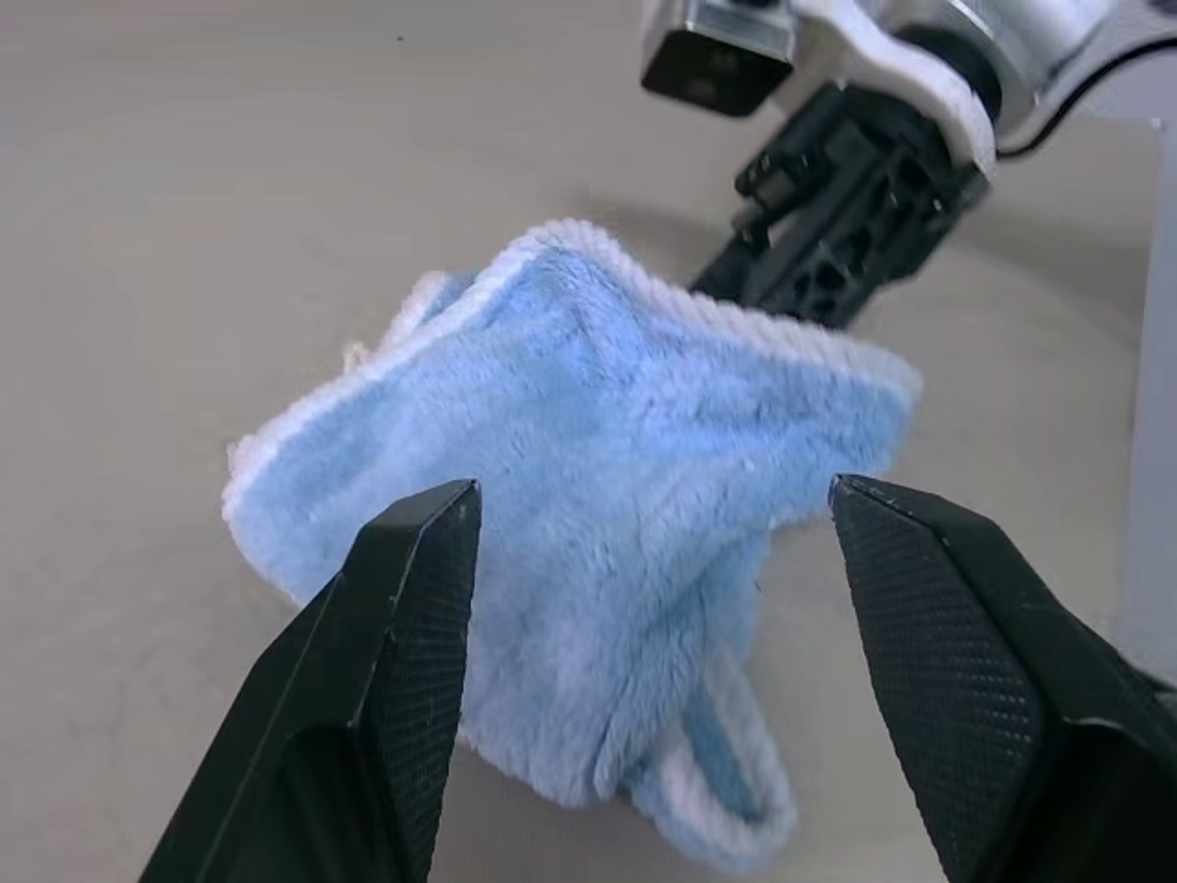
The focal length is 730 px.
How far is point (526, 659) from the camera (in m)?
0.14
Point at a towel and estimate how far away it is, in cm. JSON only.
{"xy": [644, 424], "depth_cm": 16.5}
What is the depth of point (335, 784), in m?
0.06
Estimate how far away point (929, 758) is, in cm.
7.6
